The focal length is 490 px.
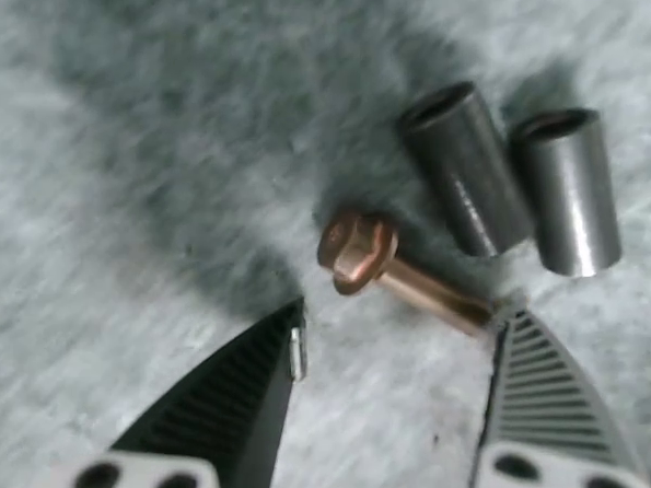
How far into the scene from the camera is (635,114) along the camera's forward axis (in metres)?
0.120

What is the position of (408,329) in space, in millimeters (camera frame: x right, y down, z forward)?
(22, 22, 129)

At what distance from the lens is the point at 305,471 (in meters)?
0.138

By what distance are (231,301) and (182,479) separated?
0.157 feet

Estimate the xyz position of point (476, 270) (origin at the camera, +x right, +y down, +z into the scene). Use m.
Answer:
(0.039, 0.007, 0.127)

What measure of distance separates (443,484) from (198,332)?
3.52 inches

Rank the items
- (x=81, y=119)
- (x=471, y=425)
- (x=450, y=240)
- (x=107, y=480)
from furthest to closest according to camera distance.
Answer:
(x=471, y=425) → (x=450, y=240) → (x=81, y=119) → (x=107, y=480)

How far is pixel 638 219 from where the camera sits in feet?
0.427

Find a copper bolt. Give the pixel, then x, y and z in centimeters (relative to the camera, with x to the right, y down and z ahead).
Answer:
[393,270], at (1.6, 0.6, 11.6)

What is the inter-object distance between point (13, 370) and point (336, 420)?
0.262ft

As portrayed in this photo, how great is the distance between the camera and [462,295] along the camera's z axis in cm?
12.3

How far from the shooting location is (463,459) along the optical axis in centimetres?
14.8

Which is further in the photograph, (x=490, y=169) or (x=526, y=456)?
(x=490, y=169)

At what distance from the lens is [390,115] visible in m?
0.109

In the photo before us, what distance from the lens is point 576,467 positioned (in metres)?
0.073

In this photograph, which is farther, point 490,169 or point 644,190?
point 644,190

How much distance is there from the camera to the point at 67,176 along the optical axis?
10.1 centimetres

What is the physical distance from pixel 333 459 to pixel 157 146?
96 mm
